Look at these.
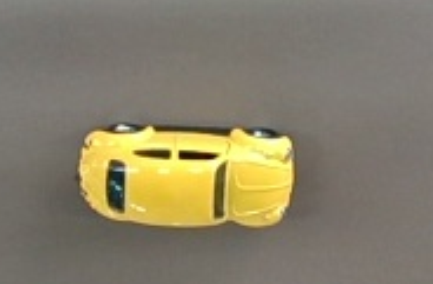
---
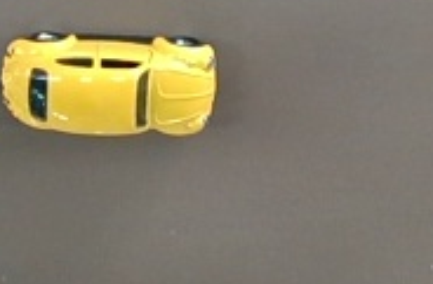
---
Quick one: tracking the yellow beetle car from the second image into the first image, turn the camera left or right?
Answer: right
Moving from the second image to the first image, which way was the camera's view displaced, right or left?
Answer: left
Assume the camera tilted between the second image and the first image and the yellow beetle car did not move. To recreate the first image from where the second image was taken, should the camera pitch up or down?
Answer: up
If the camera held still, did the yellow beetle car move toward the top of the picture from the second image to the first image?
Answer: no
